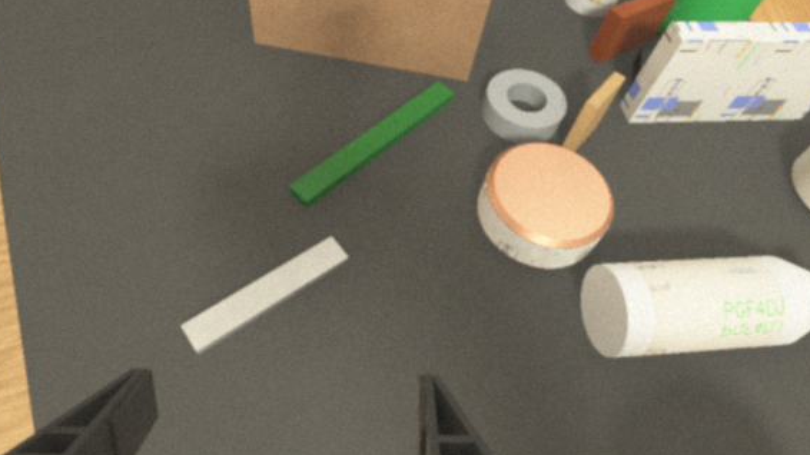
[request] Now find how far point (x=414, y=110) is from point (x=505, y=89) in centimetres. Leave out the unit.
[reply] 7.5
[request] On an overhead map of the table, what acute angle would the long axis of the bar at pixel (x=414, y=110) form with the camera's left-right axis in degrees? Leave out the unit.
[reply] 47
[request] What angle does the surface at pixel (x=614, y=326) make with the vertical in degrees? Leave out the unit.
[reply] 0
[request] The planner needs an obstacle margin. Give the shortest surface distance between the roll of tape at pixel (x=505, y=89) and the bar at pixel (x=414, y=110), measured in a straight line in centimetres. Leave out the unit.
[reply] 2.4
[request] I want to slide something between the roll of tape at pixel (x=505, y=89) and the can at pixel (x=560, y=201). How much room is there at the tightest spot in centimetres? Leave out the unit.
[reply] 2.5
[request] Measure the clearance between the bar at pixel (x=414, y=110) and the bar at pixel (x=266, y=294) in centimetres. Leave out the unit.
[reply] 2.9
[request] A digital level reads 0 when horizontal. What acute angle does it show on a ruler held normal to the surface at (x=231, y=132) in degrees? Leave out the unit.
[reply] 90
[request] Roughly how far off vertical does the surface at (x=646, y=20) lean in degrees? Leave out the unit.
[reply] 0
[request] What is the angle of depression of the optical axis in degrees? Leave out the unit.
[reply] 58
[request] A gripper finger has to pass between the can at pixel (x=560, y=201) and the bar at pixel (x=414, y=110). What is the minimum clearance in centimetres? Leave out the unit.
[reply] 7.0
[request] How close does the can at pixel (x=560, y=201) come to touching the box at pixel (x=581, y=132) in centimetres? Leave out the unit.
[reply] 2.4
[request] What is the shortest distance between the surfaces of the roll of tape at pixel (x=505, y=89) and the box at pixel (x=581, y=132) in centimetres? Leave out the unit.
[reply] 1.2
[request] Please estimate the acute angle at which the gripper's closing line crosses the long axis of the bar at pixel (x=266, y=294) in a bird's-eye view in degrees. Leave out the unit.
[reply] 39
